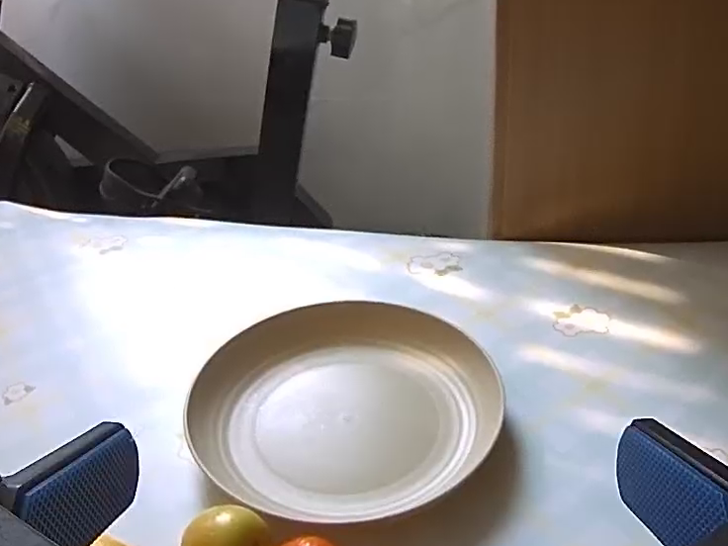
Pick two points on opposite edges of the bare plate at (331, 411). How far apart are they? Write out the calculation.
True size ≈ 19.5 cm
Edge pixels: (185, 412), (502, 412)
Size in pixels = 502 - 185 = 317 px
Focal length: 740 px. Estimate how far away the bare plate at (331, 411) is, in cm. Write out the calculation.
Distance = focal length · true size / size in pixels = 740 · 19.5 / 317 = 45.5 cm
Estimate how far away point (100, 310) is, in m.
0.57
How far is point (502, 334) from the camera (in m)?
0.53
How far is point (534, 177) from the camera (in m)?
0.65
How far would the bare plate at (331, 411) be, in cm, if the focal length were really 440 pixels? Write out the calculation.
Distance = focal length · true size / size in pixels = 440 · 19.5 / 317 = 27.1 cm
